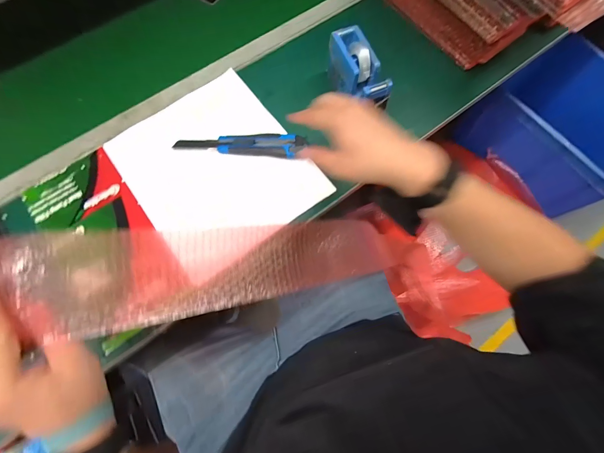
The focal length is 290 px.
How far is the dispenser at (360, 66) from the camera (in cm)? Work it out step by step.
Edges: (337, 29), (384, 109)
Real size parallel to the image plane ≈ 14.6 cm
Size in pixels = sqrt((384 - 337)^2 + (109 - 29)^2) = 93 px
Distance = focal length * real size / size in pixels = 290 * 14.6 / 93 = 45.5 cm
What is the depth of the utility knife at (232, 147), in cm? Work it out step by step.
Edges: (178, 140), (302, 148)
Real size parallel to the image plane ≈ 19.8 cm
Size in pixels = sqrt((302 - 178)^2 + (148 - 140)^2) = 124 px
Distance = focal length * real size / size in pixels = 290 * 19.8 / 124 = 46.3 cm
